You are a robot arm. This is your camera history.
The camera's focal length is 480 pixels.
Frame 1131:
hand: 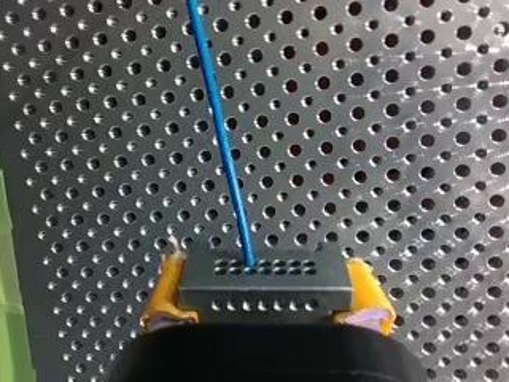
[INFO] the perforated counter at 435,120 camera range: 289 mm.
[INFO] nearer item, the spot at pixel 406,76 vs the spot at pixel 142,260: The spot at pixel 406,76.
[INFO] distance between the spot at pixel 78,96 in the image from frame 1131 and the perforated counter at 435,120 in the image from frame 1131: 230 mm.
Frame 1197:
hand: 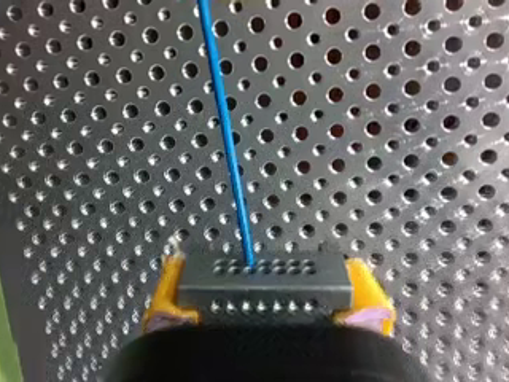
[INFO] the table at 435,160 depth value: 267 mm.
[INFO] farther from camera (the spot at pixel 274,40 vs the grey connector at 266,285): The spot at pixel 274,40.
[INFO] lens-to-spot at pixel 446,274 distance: 286 mm.
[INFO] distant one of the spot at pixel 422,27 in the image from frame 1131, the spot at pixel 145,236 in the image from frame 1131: The spot at pixel 145,236 in the image from frame 1131.
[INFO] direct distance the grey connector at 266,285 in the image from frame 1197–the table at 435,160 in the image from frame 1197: 189 mm.
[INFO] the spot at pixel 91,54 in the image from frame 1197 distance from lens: 281 mm.
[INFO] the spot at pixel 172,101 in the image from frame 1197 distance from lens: 282 mm.
